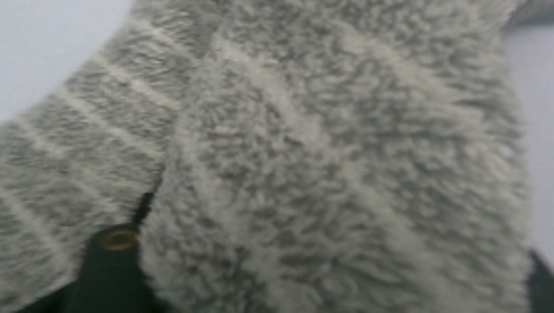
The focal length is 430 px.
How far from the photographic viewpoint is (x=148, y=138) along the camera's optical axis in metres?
0.12

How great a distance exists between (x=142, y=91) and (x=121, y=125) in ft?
0.04

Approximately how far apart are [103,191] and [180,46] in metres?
0.05

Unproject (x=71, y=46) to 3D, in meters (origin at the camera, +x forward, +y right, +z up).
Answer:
(0.135, -0.068, 0.037)

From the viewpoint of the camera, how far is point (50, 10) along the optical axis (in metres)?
0.14

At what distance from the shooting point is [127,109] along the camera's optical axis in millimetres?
121

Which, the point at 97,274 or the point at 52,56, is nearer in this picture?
the point at 97,274

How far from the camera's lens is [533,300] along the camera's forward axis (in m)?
0.07

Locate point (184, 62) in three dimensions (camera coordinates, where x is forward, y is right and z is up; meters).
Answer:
(0.126, -0.028, 0.029)

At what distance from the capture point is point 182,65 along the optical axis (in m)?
0.13

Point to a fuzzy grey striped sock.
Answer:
(338,154)

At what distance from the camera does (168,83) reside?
124mm

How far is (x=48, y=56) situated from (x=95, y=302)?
0.10 meters

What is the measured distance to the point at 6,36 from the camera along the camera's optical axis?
0.14 metres

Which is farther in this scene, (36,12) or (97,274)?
(36,12)

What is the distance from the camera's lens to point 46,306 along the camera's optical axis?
2.68 inches

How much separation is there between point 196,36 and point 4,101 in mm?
63
